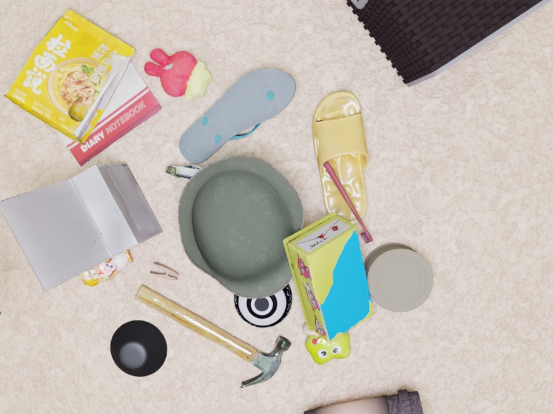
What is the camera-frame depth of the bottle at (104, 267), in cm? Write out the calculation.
Edges: (82, 282), (132, 258)
Actual size across the line of sight ≈ 11.3 cm
Size in the image = √((132 − 82)² + (282 − 258)²) = 55 px
Focal length ≈ 570 px
Distance from the camera = focal length × actual size / size in the image = 570 × 11.3 / 55 = 117.1 cm
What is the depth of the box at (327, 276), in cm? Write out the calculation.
Edges: (315, 221), (347, 332)
Actual size across the line of sight ≈ 21.5 cm
Size in the image = √((347 − 315)² + (332 − 221)²) = 116 px
Distance from the camera = focal length × actual size / size in the image = 570 × 21.5 / 116 = 105.6 cm
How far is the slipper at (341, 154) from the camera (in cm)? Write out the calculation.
Edges: (333, 91), (353, 222)
Actual size across the line of sight ≈ 25.5 cm
Size in the image = √((353 − 333)² + (222 − 91)²) = 133 px
Distance from the camera = focal length × actual size / size in the image = 570 × 25.5 / 133 = 109.3 cm
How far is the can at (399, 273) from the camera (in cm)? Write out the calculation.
Edges: (398, 243), (398, 312)
Actual size across the line of sight ≈ 13.5 cm
Size in the image = 312 − 243 = 69 px
Distance from the camera = focal length × actual size / size in the image = 570 × 13.5 / 69 = 111.5 cm
